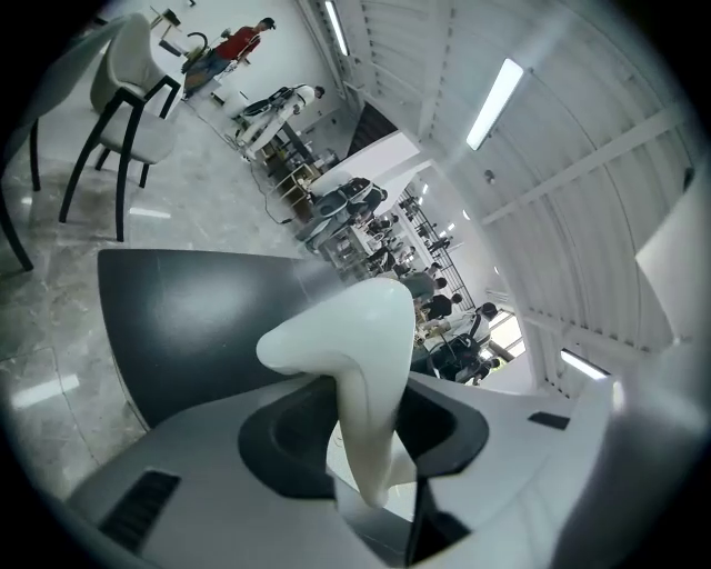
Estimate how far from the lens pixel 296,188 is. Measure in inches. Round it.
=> 103 in
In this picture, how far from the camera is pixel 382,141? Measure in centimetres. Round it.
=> 263 cm
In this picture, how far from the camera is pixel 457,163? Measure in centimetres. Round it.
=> 219 cm
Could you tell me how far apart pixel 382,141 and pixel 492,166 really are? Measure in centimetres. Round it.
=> 208 cm
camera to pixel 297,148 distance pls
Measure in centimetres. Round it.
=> 235 cm
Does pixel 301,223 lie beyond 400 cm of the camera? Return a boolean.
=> false
